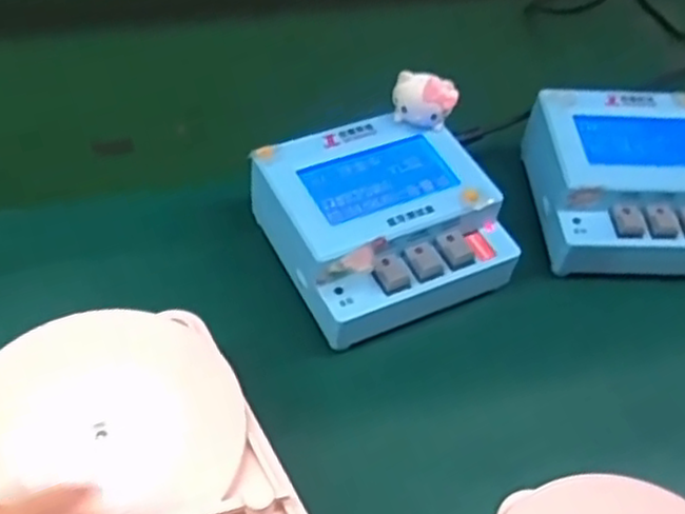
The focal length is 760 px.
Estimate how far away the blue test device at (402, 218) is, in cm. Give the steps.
Edges: (278, 261), (490, 178)
True size ≈ 11.2 cm
Size in the image = √((490 - 278)² + (261 - 178)²) = 228 px
Distance = focal length · true size / size in the image = 760 · 11.2 / 228 = 37.3 cm
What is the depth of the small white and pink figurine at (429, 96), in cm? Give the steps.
Edges: (392, 98), (459, 98)
True size ≈ 3.3 cm
Size in the image = 459 - 392 = 67 px
Distance = focal length · true size / size in the image = 760 · 3.3 / 67 = 37.4 cm
